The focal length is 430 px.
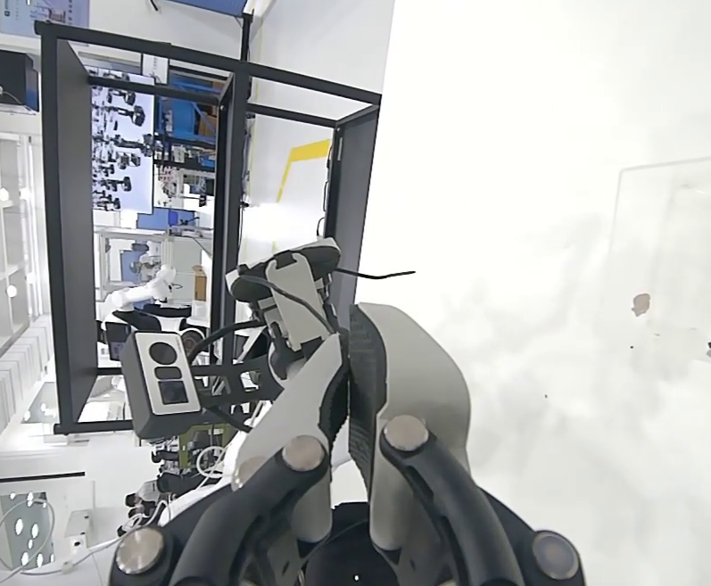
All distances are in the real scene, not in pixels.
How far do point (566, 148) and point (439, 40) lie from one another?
9.43 inches

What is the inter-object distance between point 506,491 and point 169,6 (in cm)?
431.4

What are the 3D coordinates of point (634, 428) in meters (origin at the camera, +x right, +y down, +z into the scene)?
(0.171, 0.084, 0.256)

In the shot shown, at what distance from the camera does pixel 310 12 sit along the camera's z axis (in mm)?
2672

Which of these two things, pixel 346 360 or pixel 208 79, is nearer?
pixel 346 360

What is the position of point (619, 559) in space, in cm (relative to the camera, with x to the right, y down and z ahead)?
(16.8, 17.1, 26.1)

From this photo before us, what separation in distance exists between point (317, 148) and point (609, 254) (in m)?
2.333

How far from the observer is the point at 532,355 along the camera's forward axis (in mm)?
336

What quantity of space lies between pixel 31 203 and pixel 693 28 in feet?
17.793

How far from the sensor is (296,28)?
2960mm

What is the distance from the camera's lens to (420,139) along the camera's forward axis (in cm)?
49.7

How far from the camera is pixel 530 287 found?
0.339m

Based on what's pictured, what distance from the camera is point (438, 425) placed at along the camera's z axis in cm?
8.9

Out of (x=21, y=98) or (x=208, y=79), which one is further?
(x=208, y=79)

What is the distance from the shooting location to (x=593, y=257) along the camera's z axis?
0.938 feet

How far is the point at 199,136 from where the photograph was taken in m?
3.009

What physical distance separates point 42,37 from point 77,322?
50.3cm

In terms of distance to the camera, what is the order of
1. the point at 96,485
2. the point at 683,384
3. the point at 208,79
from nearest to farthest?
the point at 683,384 → the point at 208,79 → the point at 96,485

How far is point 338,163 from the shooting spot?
1.202 m

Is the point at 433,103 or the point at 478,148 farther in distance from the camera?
the point at 433,103

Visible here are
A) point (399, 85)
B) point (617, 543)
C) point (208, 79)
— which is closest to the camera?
point (617, 543)

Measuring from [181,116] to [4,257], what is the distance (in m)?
2.880

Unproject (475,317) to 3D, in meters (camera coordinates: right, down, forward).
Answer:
(0.111, 0.024, 0.403)
